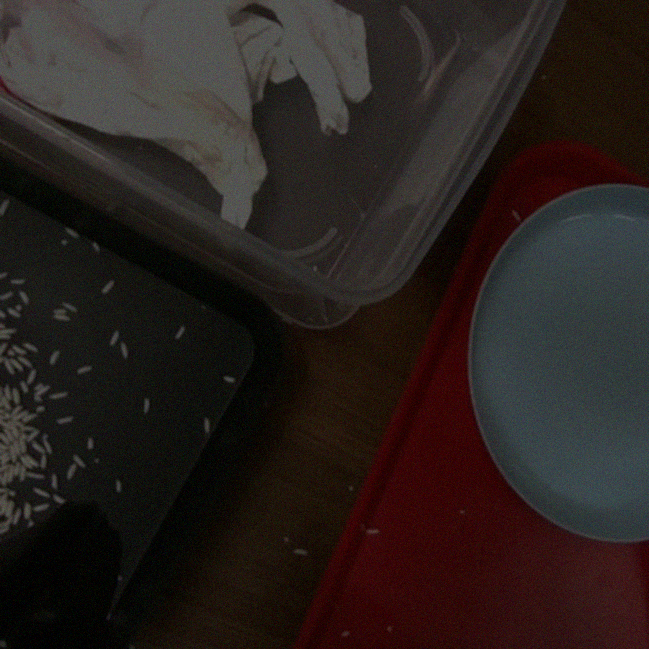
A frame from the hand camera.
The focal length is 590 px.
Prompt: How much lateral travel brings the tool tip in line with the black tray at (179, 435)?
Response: 9.6 cm to the left

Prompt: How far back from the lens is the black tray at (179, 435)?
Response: 25.7 cm

